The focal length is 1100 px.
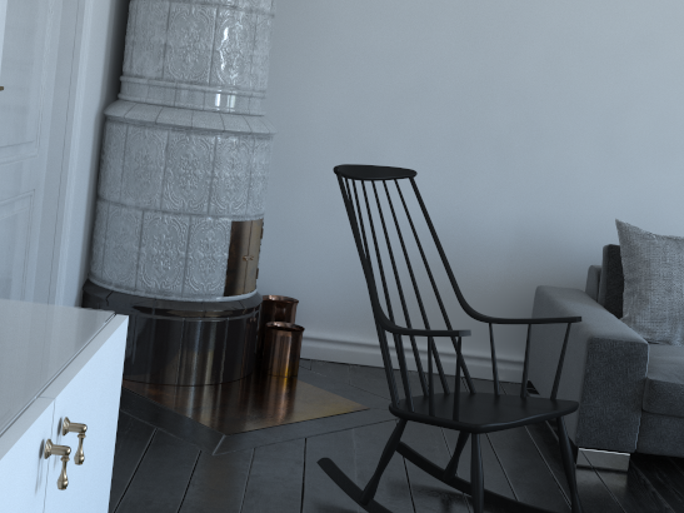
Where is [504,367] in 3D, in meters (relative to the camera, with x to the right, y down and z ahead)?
(0.75, 0.50, 5.10)

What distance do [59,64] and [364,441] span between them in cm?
172

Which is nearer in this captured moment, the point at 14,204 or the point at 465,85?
the point at 14,204

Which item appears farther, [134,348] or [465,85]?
[465,85]

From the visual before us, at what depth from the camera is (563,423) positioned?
3.33m

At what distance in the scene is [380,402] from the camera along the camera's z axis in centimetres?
453

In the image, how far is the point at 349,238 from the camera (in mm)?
5022

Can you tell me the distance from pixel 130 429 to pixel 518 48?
241 cm

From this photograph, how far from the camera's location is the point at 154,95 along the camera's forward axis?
432 centimetres

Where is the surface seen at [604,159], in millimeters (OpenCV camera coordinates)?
(1194, -442, 4981)

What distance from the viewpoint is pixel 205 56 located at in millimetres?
4279

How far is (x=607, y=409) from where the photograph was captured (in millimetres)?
3956

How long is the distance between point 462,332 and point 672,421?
139 cm

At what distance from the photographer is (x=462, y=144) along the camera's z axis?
4964 mm

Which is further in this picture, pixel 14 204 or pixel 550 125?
pixel 550 125

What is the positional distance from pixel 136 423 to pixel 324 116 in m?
1.72

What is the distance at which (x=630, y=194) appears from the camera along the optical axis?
197 inches

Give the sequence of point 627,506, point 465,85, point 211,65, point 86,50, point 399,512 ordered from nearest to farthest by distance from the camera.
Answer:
point 399,512 < point 627,506 < point 86,50 < point 211,65 < point 465,85

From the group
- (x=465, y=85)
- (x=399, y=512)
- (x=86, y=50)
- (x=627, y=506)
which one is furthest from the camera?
(x=465, y=85)

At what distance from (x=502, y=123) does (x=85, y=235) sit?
190 cm

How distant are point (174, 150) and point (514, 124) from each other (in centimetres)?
160

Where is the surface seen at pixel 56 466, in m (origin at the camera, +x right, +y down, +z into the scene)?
(-0.44, 0.32, 1.73)

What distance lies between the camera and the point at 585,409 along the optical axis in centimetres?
396
